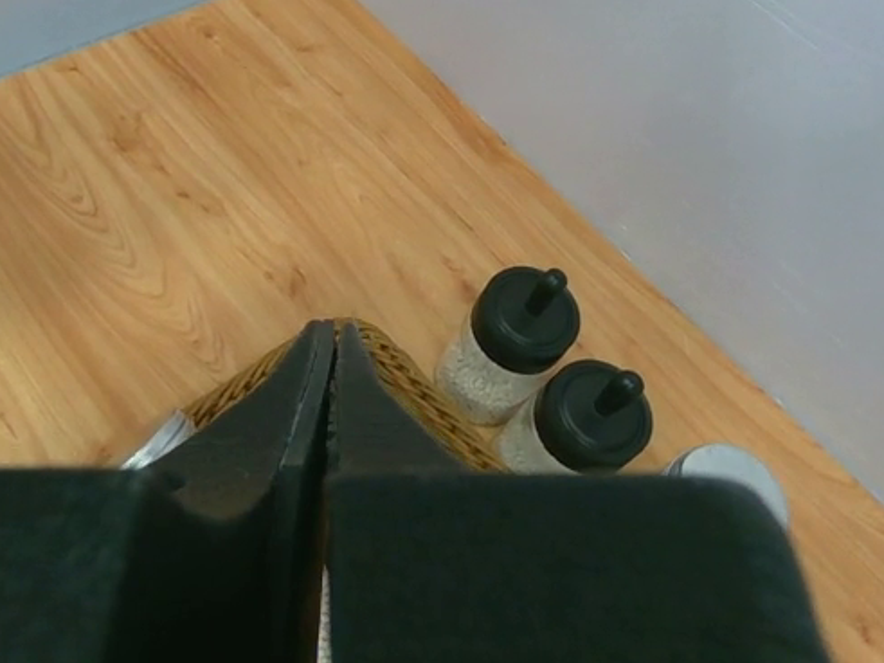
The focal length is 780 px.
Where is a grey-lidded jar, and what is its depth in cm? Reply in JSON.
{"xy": [519, 330], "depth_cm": 45.0}
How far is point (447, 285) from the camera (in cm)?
59.2
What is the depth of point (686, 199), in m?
0.564
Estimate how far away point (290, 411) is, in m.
0.097
